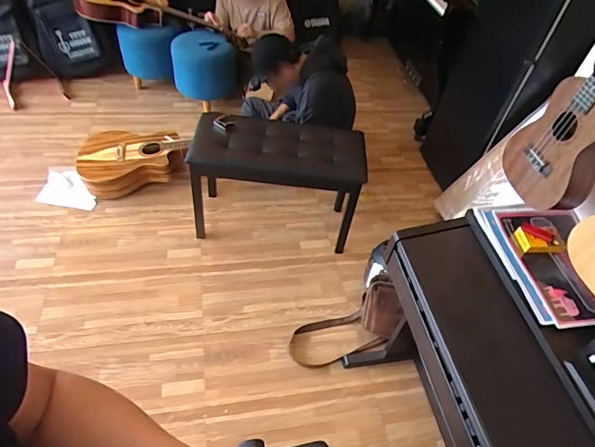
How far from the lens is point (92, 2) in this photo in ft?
7.937

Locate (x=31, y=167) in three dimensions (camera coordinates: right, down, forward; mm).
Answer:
(-1337, -282, 2084)

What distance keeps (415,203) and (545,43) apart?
0.890 metres

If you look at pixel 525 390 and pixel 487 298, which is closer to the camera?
pixel 525 390

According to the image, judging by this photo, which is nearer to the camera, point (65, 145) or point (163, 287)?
point (163, 287)

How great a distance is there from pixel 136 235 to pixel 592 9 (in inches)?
80.58

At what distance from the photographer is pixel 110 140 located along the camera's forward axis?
2.107 metres

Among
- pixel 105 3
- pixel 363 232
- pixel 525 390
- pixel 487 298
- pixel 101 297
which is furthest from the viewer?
pixel 105 3

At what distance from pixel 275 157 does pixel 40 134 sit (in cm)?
140.9

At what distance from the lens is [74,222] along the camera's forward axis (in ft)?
6.105

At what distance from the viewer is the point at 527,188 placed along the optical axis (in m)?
0.949

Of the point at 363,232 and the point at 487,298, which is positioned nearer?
the point at 487,298

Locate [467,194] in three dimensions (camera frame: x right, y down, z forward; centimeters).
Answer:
(81.5, -13.8, 198.2)

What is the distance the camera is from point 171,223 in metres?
1.924

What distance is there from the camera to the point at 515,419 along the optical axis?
782 millimetres

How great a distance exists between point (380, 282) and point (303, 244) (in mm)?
478

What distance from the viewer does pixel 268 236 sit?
6.446ft

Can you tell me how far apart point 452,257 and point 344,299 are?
836mm

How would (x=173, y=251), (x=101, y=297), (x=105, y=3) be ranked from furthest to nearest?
(x=105, y=3), (x=173, y=251), (x=101, y=297)

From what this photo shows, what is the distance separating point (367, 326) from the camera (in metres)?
1.657

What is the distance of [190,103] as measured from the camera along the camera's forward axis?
2.654 m

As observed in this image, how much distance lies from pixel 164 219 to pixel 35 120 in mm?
1041

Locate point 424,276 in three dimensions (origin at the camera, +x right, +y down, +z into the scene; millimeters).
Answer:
(301, 125, 984)
